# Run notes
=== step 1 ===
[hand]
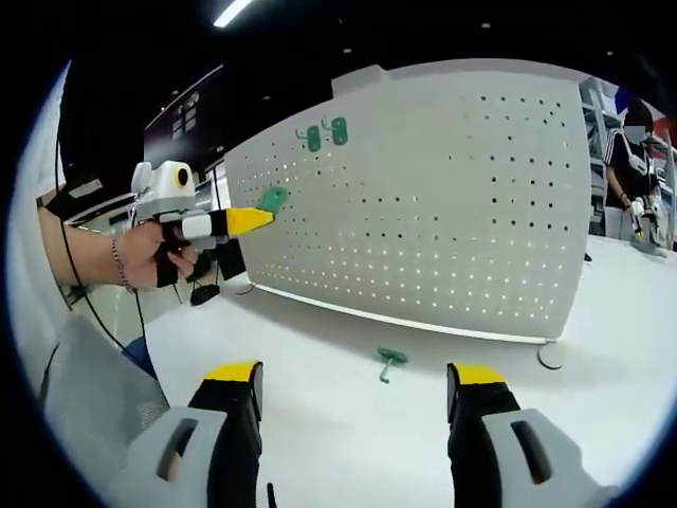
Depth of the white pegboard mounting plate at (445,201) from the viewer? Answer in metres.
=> 0.258m
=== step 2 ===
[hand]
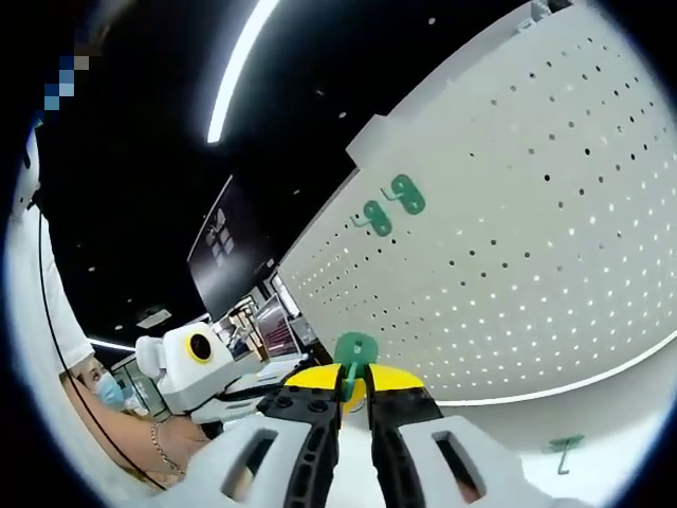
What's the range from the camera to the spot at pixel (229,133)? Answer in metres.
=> 1.932m
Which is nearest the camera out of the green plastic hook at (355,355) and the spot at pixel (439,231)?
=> The green plastic hook at (355,355)
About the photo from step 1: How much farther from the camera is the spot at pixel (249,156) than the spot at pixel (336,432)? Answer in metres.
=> 0.230m
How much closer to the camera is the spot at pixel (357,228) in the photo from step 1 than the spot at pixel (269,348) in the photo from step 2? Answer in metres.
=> 0.560m
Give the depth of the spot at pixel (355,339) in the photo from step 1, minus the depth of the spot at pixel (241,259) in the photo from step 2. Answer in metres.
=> -0.355m
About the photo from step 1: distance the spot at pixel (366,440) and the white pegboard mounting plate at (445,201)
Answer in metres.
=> 0.292m
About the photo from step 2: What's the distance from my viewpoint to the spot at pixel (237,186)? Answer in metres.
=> 0.646m
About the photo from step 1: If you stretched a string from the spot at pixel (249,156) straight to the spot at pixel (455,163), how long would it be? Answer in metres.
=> 0.414m
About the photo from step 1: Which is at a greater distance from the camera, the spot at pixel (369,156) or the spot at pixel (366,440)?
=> The spot at pixel (369,156)
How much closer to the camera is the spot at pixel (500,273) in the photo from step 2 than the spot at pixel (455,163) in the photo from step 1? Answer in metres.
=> 0.049m
